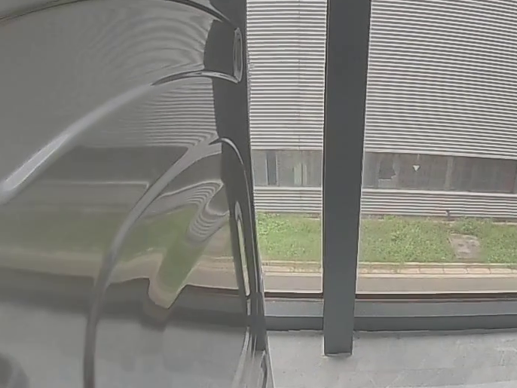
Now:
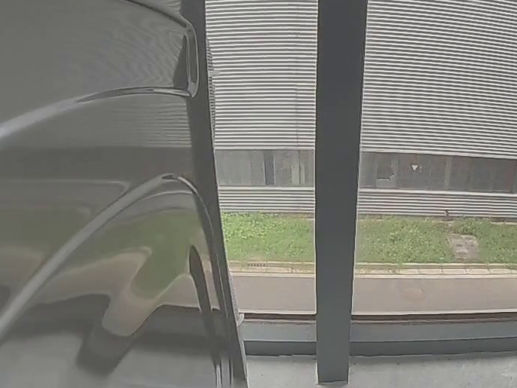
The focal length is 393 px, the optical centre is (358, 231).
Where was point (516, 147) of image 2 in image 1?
[513, 147]
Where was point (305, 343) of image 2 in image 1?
[313, 319]
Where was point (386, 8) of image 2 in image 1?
[390, 11]
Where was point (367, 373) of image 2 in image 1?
[369, 346]
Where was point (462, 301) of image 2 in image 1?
[458, 282]
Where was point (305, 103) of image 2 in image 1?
[309, 103]
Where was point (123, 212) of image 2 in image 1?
[199, 159]
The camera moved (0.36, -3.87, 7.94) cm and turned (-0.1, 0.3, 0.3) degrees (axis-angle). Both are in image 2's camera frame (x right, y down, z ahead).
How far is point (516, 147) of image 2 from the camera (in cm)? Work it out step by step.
Same point in image 1: (513, 147)
Lens distortion: too large to triangulate
Depth by eye ≈ 75.6 cm
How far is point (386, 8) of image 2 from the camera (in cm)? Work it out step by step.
Same point in image 1: (390, 11)
Lens distortion: too large to triangulate
Depth by eye ≈ 62.4 cm
